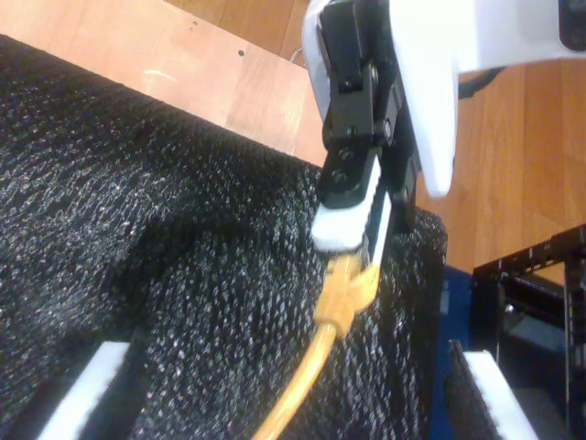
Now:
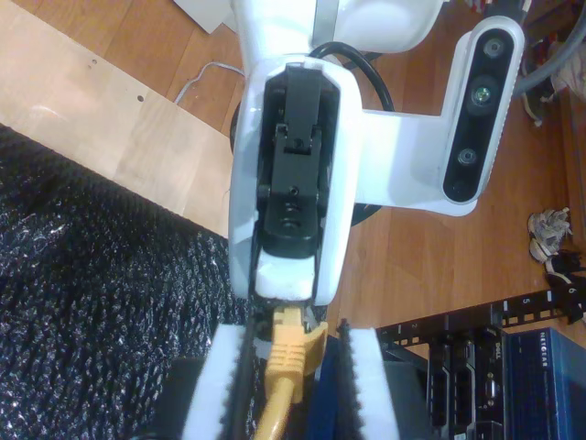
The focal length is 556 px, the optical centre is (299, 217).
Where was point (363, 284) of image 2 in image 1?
[497, 236]
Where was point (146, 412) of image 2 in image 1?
[273, 335]
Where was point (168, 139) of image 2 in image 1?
[271, 89]
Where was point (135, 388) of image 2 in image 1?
[260, 315]
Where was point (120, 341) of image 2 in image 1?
[242, 272]
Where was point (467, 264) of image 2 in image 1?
out of view
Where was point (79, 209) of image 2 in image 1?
[191, 152]
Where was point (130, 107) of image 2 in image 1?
[232, 62]
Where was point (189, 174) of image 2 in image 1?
[294, 120]
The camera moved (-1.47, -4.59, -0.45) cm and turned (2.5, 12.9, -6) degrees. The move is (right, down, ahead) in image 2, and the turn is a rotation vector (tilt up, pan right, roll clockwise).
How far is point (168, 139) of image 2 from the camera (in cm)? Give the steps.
Same point in image 1: (271, 89)
Lens distortion: small
Corrected for the turn = (271, 89) rotated by (-2.5, -12.9, 6) degrees = (156, 101)
Disparity in y = 101 - 139 = -38 px
Pixels from centre = 101 - 217 = -116 px
Depth = (focal length · move down - pixels from centre · move ahead) / disparity = (556 · (-4.59) - (-116) · (-0.45)) / (-38) = (-2552.04 - 52.2) / (-38) = -2604.24 / (-38) = 68.5 cm
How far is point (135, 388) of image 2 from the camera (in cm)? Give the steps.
Same point in image 1: (260, 315)
Lens distortion: small
Corrected for the turn = (260, 315) rotated by (-2.5, -12.9, 6) degrees = (117, 334)
Disparity in y = 334 - 388 = -54 px
Pixels from centre = 334 - 217 = 117 px
Depth = (focal length · move down - pixels from centre · move ahead) / disparity = (556 · (-4.59) - 117 · (-0.45)) / (-54) = (-2552.04 - (-52.65)) / (-54) = -2499.39 / (-54) = 46.3 cm
